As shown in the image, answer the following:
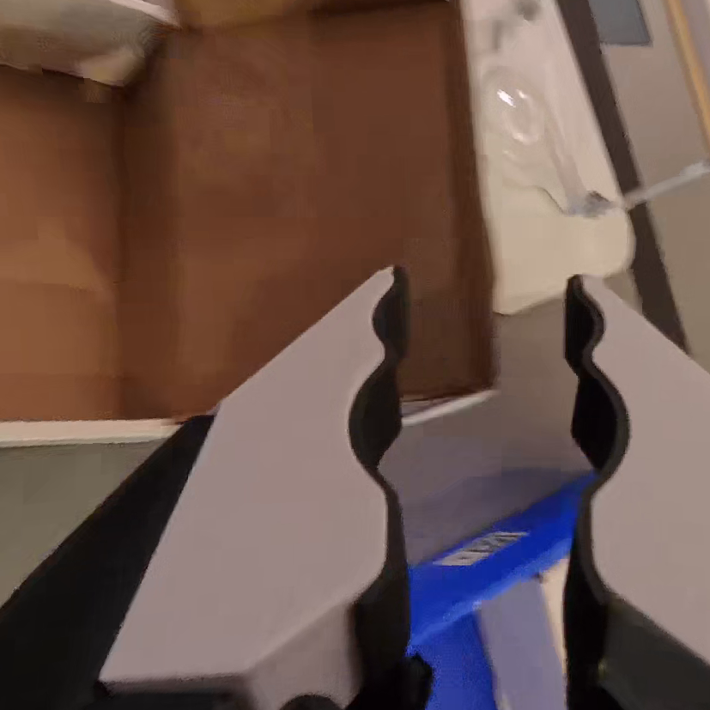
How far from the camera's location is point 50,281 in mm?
295

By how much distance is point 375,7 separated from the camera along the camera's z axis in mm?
248

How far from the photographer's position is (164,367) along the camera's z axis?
10.69 inches

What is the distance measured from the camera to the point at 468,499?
0.38 m

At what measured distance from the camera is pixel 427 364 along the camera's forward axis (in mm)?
219

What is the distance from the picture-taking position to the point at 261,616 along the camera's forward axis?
0.07 metres

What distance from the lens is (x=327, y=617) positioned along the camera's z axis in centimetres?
7.0
